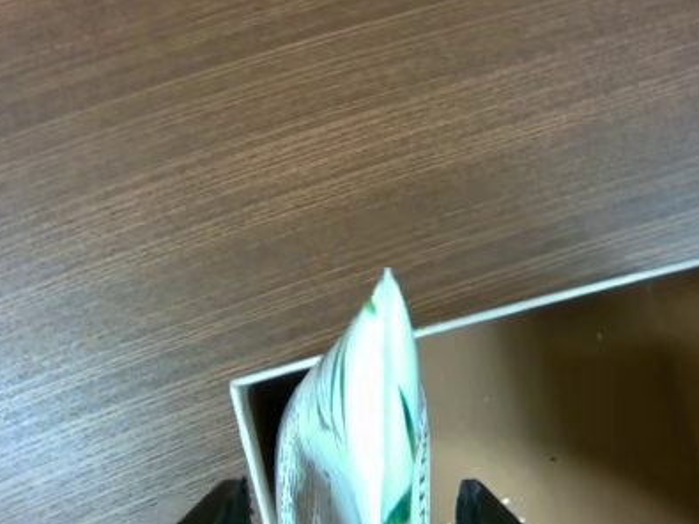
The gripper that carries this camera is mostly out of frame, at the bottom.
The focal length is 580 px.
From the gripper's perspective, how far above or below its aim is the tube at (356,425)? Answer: Up by 22 mm.
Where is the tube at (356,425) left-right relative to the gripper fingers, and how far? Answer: Right by 1 mm.
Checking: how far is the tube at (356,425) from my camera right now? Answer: About 80 mm.
